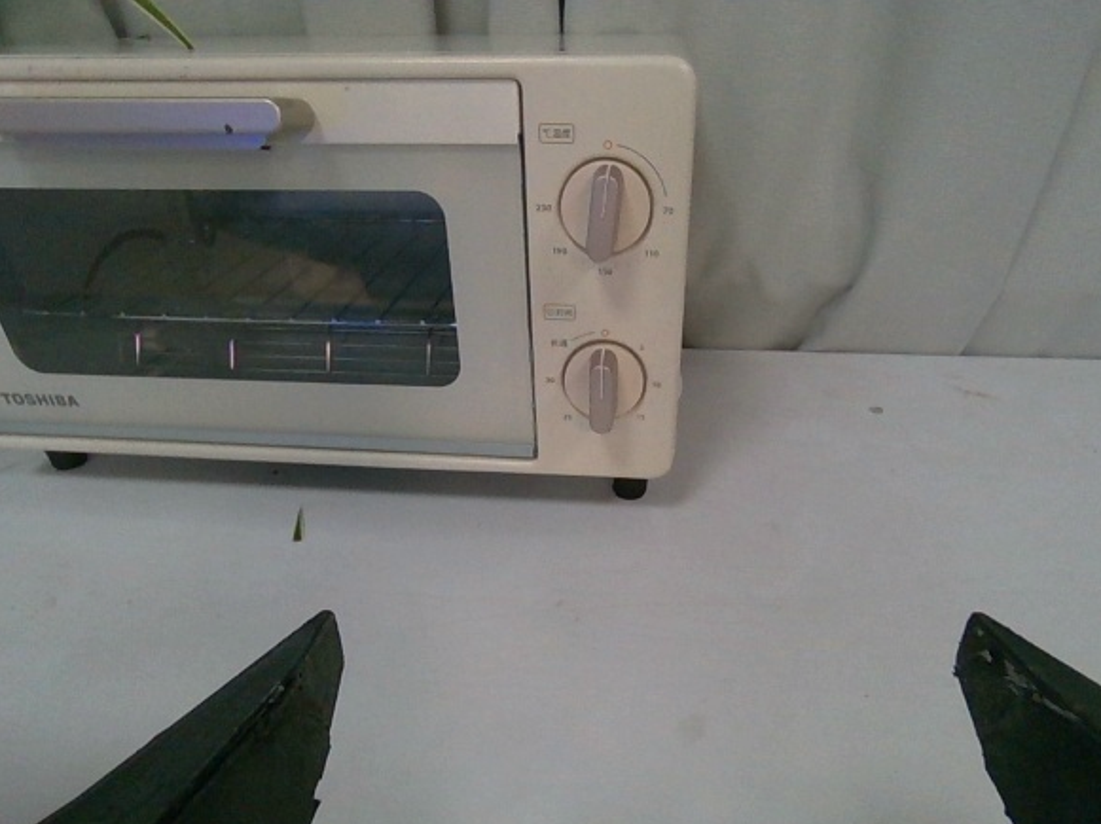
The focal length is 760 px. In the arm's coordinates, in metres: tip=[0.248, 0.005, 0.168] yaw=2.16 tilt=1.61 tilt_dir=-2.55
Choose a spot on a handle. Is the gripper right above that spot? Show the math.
Handle: pixel (127, 122)
Spot straight below the gripper: below the image
Gap right in the image ≈ -0.172 m
Gap up in the image ≈ 0.225 m
Image right, in the arm's axes = (cos(yaw), sin(yaw)) = (cos(2.16), sin(2.16)) = (-0.556, 0.831)
Image up, in the arm's axes = (-sin(yaw), cos(yaw)) = (-0.831, -0.556)
Move = gap right × image right + gap up × image up = -0.172 × (-0.556, 0.831) + 0.225 × (-0.831, -0.556) = (-0.091, -0.268) m
New position = tip + move = (0.248, 0.005) + (-0.091, -0.268) = (0.157, -0.263) m
Length of the move = √((-0.091)² + (-0.268)²) = 0.283 m
Lined up (within 0.02 m)? 0.283 ≥ 0.02, so no
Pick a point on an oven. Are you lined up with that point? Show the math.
Oven: pixel (495, 406)
Spot straight below the gripper: below the image
Gap right in the image ≈ -0.046 m
Gap up in the image ≈ 0.239 m
Image right, in the arm's axes = (cos(yaw), sin(yaw)) = (cos(2.16), sin(2.16)) = (-0.556, 0.831)
Image up, in the arm's axes = (-sin(yaw), cos(yaw)) = (-0.831, -0.556)
Move = gap right × image right + gap up × image up = -0.046 × (-0.556, 0.831) + 0.239 × (-0.831, -0.556) = (-0.173, -0.171) m
New position = tip + move = (0.248, 0.005) + (-0.173, -0.171) = (0.075, -0.166) m
Length of the move = √((-0.173)² + (-0.171)²) = 0.243 m
Lined up (within 0.02 m)? 0.243 ≥ 0.02, so no
